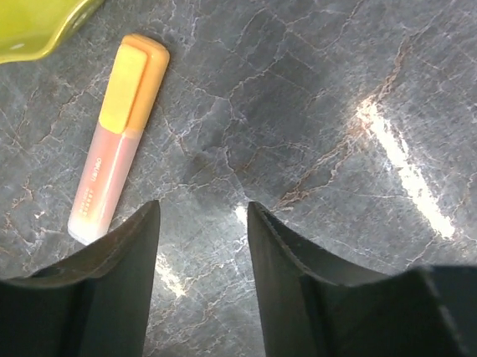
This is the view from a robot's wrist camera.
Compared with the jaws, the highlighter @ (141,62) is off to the left.
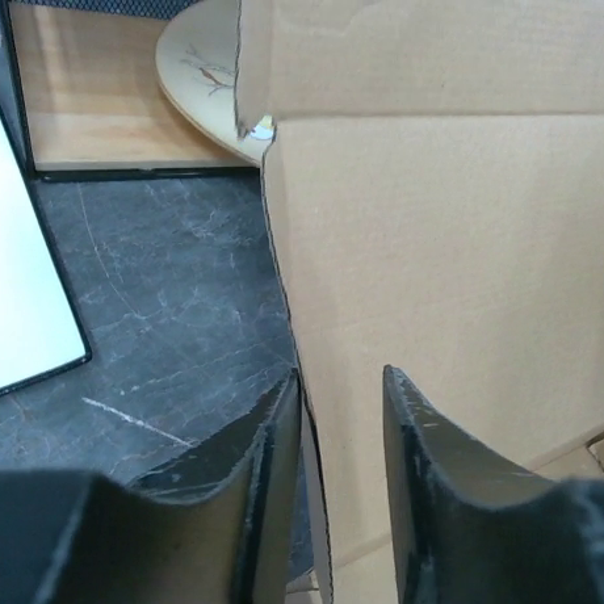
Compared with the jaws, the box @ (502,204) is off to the right.
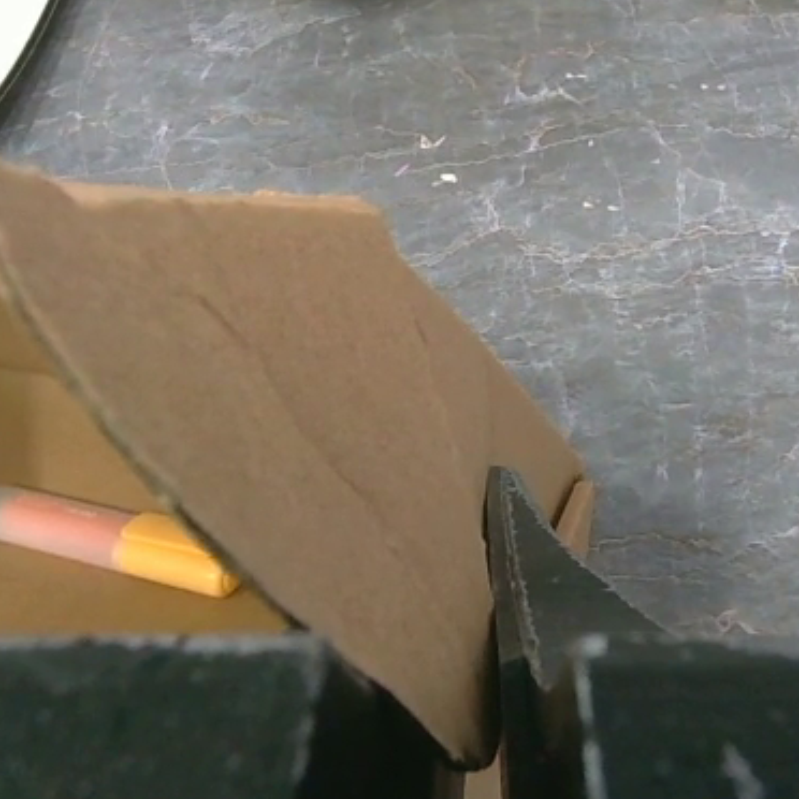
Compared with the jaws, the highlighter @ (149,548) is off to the left.
